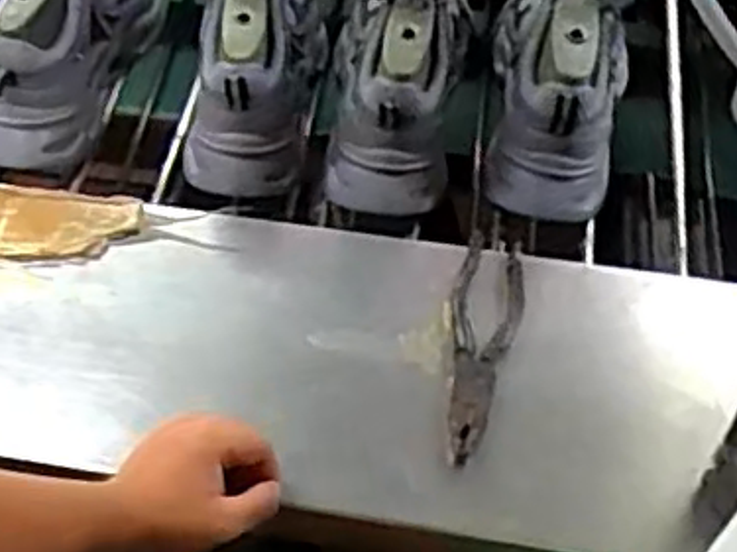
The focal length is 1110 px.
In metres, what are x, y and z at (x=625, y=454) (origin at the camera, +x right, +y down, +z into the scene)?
(0.169, 0.119, 0.759)

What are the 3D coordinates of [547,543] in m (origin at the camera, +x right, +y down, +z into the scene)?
(0.113, 0.171, 0.722)

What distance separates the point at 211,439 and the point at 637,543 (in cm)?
27.8

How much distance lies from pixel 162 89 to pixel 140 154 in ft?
0.376

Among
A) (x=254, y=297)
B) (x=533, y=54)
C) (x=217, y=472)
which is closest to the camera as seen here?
(x=217, y=472)

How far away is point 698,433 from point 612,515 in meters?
0.094

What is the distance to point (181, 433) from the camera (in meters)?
0.687

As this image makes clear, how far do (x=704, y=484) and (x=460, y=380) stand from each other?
0.170m

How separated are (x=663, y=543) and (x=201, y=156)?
1.521ft

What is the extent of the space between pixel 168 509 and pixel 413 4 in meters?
0.474

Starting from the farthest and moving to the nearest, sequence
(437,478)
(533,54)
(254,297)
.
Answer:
(533,54)
(254,297)
(437,478)

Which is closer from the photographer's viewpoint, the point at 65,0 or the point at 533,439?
the point at 533,439

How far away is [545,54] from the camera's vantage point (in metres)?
0.893

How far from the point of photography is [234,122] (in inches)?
34.75

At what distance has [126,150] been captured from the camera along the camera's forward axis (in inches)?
66.59

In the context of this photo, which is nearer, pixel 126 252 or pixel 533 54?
pixel 126 252

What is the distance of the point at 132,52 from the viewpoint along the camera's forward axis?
1.023 metres

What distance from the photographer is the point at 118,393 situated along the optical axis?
0.769 m

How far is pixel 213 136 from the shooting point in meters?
0.896

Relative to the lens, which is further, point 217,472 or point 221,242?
point 221,242

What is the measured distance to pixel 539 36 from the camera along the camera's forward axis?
936mm

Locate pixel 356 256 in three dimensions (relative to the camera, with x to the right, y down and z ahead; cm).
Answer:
(-1.0, -1.5, 86.7)

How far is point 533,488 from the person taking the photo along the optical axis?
742mm
